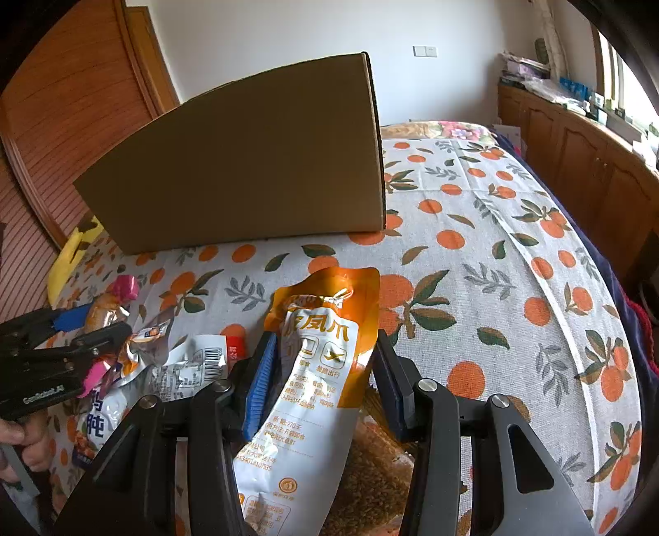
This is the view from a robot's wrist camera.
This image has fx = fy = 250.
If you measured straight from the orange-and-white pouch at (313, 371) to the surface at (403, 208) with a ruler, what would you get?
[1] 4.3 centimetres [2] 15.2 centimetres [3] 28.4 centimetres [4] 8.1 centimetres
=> 2
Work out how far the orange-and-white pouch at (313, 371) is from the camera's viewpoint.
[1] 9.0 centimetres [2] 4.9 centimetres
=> 1
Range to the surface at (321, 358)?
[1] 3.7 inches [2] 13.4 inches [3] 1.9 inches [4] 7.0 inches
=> 1
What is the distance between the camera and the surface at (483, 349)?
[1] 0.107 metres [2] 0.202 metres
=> 1
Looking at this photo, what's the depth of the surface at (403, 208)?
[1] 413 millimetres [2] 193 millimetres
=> 2
